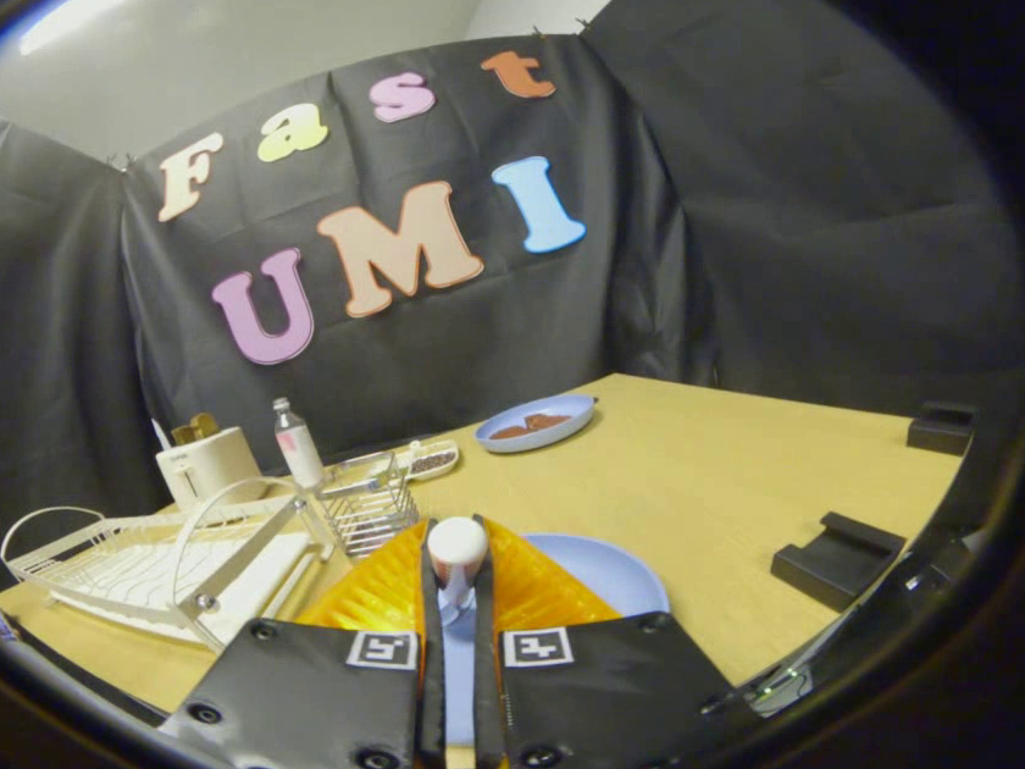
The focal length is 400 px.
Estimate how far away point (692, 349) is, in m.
0.890
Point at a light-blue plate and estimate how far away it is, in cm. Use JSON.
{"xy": [502, 446], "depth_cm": 56.5}
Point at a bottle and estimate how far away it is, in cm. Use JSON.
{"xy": [295, 443], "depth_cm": 64.9}
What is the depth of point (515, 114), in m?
0.939
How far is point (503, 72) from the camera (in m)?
0.929
